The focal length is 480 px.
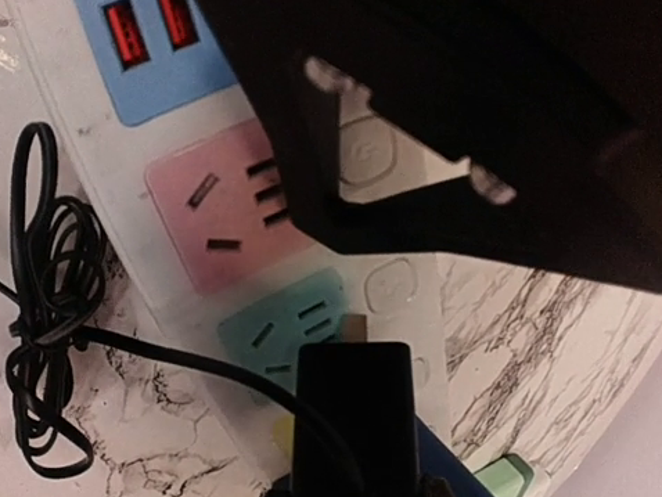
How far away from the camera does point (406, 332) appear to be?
14.4cm

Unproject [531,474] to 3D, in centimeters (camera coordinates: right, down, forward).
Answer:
(14.3, 16.0, 29.5)

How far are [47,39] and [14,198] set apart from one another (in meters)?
0.038

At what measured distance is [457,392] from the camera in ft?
0.770

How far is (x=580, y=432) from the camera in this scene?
393mm

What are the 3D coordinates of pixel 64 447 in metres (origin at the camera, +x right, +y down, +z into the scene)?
(-0.092, 0.067, 0.136)

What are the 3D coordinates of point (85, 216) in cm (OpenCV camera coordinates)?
(-5.6, -0.8, 10.0)

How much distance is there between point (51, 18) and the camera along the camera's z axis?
0.241ft

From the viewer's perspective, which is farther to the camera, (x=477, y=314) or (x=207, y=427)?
(x=477, y=314)

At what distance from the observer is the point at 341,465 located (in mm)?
84

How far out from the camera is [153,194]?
93mm

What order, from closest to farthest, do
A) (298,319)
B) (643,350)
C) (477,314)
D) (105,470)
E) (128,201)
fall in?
(128,201), (298,319), (105,470), (477,314), (643,350)

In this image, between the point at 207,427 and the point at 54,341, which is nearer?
the point at 54,341

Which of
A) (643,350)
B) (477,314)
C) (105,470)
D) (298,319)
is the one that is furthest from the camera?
(643,350)

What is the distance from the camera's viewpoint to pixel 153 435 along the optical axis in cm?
15.2

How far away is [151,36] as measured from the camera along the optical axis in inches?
3.21

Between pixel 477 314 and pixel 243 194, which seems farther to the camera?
pixel 477 314

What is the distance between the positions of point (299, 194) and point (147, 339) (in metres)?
0.077

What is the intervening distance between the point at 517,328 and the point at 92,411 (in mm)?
204

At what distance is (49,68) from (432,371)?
0.145m

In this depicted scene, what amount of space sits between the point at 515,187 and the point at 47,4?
8.7 centimetres

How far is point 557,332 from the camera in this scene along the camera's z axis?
0.870ft
